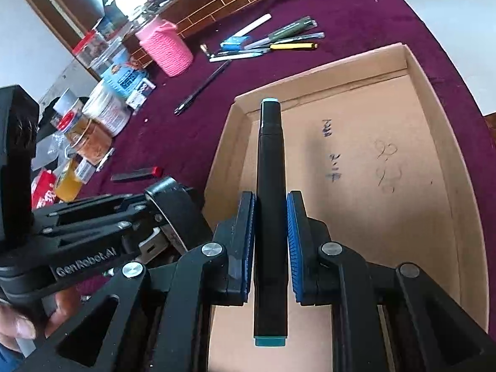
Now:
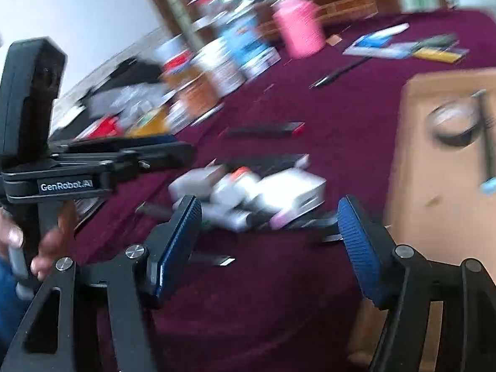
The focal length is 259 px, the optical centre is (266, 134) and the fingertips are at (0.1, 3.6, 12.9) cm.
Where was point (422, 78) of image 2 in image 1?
[246, 95]
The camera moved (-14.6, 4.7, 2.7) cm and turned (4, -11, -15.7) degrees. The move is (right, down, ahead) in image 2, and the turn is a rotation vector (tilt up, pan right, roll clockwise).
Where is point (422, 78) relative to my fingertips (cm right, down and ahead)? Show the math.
In image 1: (246, 95)
Lens distortion: too large to triangulate
Depth ≈ 26.9 cm
Right of the camera ≈ 19.1 cm
Down from the camera ≈ -6.9 cm
From the fingertips = (right, down, depth) - fingertips = (19.1, -6.9, 26.9) - (0.1, 3.6, 12.9) = (19.0, -10.5, 14.0) cm
Is that point where the fingertips would close? no
